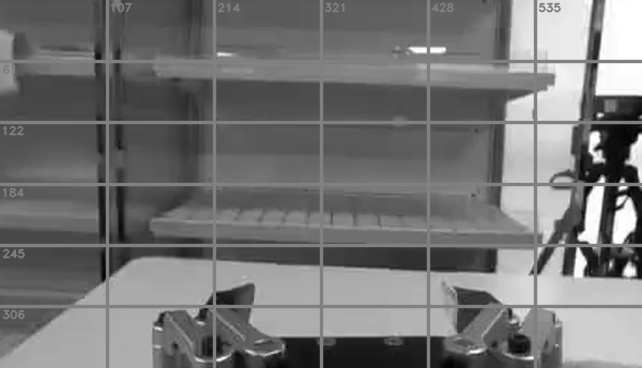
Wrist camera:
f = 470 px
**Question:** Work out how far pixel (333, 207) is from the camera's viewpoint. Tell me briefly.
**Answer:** Estimated at 1.25 m.

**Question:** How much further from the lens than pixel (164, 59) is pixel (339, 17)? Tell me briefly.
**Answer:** 0.33 m more distance.

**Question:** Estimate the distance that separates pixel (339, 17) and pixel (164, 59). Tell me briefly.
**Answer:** 0.57 m or so.

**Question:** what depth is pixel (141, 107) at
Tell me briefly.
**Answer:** Maybe 1.04 m.

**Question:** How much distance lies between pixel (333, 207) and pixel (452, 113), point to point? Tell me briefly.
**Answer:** About 0.47 m apart.

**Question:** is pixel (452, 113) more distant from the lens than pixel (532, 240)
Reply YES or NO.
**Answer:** YES

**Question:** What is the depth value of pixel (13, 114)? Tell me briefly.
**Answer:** Depth: 1.42 m.

